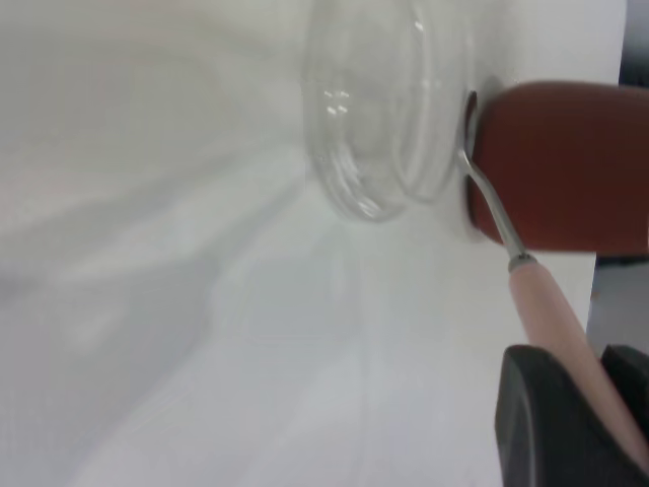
Prompt: Taking depth into account, what's the distance between the spot at pixel (173, 399) and the spot at pixel (535, 410)?
(1) 4.6 cm (2) 9.9 cm
Response: (2)

Prompt: Which object, the spot at pixel (321, 35) or the spot at pixel (372, 221), has more distance to the camera?
(1) the spot at pixel (372, 221) (2) the spot at pixel (321, 35)
Response: (1)

Prompt: Which is the closer of the two, the spot at pixel (571, 275) or the spot at pixel (616, 190)?
(1) the spot at pixel (616, 190) (2) the spot at pixel (571, 275)
Response: (1)

Prompt: how far is it the spot at pixel (616, 190) to the spot at pixel (571, 275)
(1) 63.1 cm (2) 91.7 cm (3) 43.4 cm
Response: (3)

Prompt: From the camera, how far is the spot at pixel (535, 410)?
(1) 19.9 cm (2) 10.1 cm (3) 14.2 cm
Response: (2)

Prompt: How distant is the spot at pixel (446, 85) from the spot at pixel (372, 221)?
(1) 8.9 cm (2) 14.6 cm
Response: (1)

Prompt: I need to know: is the spot at pixel (173, 399) nearer the camera than the spot at pixel (446, 85) is?
(1) No (2) Yes
Response: (2)

